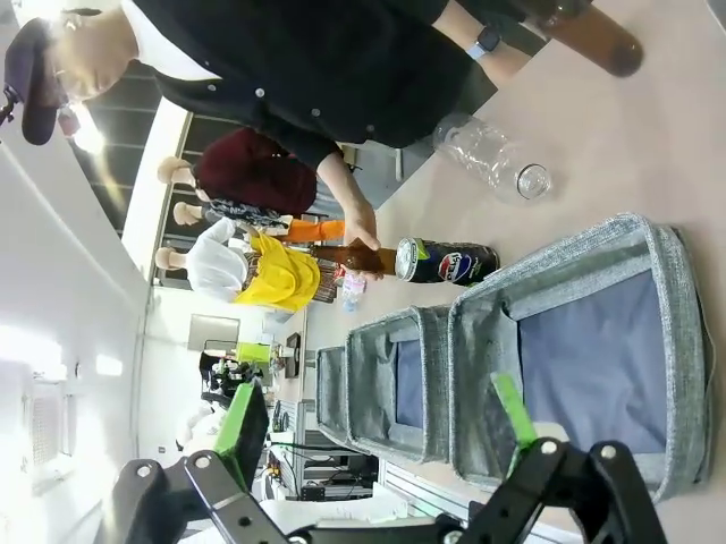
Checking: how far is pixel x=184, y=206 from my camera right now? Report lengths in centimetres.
I'd say 285.8 cm.
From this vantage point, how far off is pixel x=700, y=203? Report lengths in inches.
The depth is 10.2 in.
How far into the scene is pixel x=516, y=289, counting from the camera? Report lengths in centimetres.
43.9 cm, roughly.
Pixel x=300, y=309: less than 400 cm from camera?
yes
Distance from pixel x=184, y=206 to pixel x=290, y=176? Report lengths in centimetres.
My estimate is 118.4 cm.
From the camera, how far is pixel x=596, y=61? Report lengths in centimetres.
Roughly 33.3 cm.
